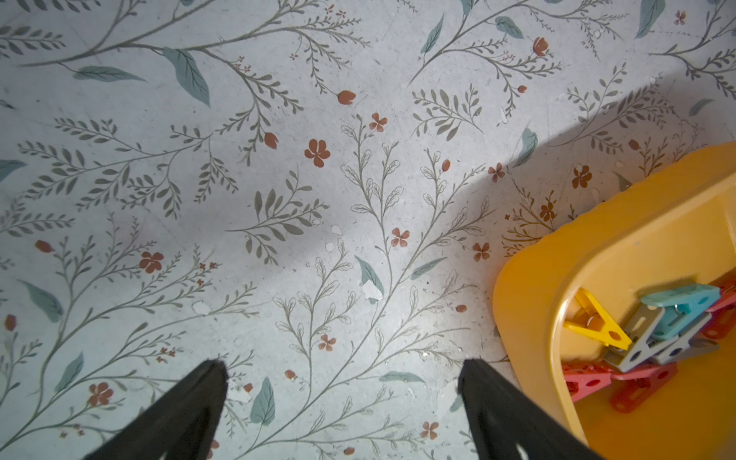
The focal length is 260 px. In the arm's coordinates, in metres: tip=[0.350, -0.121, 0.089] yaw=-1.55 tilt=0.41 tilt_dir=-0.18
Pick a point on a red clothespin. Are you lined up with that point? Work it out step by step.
Red clothespin: at (648, 377)
Where the gripper would land: (344, 296)
Gap right in the picture ≈ 0.222 m
Gap up in the picture ≈ -0.059 m
Picture right, in the arm's axes = (cos(yaw), sin(yaw)) = (cos(-1.55), sin(-1.55)) = (0.021, -1.000)
Picture up, in the arm's axes = (-sin(yaw), cos(yaw)) = (1.000, 0.021)
Move = gap right × picture right + gap up × picture up = 0.222 × (0.021, -1.000) + (-0.059) × (1.000, 0.021) = (-0.054, -0.223) m
Goal = tip + move = (0.350, -0.121) + (-0.054, -0.223) = (0.296, -0.344) m
Distance to move = √((-0.054)² + (-0.223)²) = 0.229 m
Lined up (within 0.02 m)? 0.229 ≥ 0.02, so no
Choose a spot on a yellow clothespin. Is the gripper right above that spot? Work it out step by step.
Yellow clothespin: at (591, 323)
Where the gripper would land: (344, 296)
Gap right in the picture ≈ 0.175 m
Gap up in the picture ≈ -0.020 m
Picture right, in the arm's axes = (cos(yaw), sin(yaw)) = (cos(-1.55), sin(-1.55)) = (0.021, -1.000)
Picture up, in the arm's axes = (-sin(yaw), cos(yaw)) = (1.000, 0.021)
Move = gap right × picture right + gap up × picture up = 0.175 × (0.021, -1.000) + (-0.020) × (1.000, 0.021) = (-0.016, -0.175) m
Goal = tip + move = (0.350, -0.121) + (-0.016, -0.175) = (0.334, -0.296) m
Distance to move = √((-0.016)² + (-0.175)²) = 0.176 m
Lined up (within 0.02 m)? 0.176 ≥ 0.02, so no
